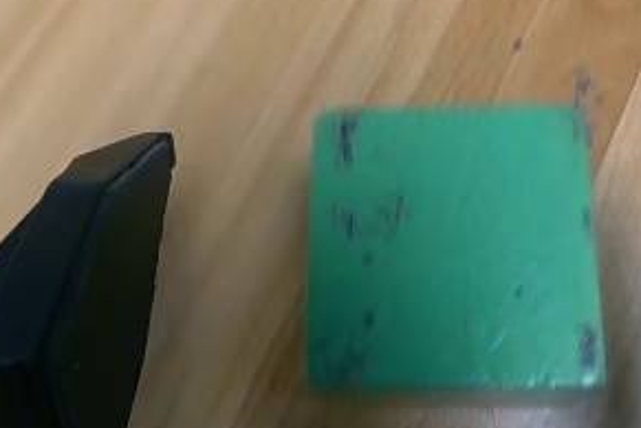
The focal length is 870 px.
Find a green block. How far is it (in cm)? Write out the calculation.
Location: (454, 243)
Edges: (309, 246), (595, 241)
Span in the image = sqrt((595 - 309)^2 + (246 - 241)^2) = 286 px
Actual span: about 3.9 cm
Depth = focal length * actual span / span in the image = 870 * 3.9 / 286 = 11.9 cm
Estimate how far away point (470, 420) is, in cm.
14.6
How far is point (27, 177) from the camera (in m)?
0.17
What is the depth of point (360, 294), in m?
0.12
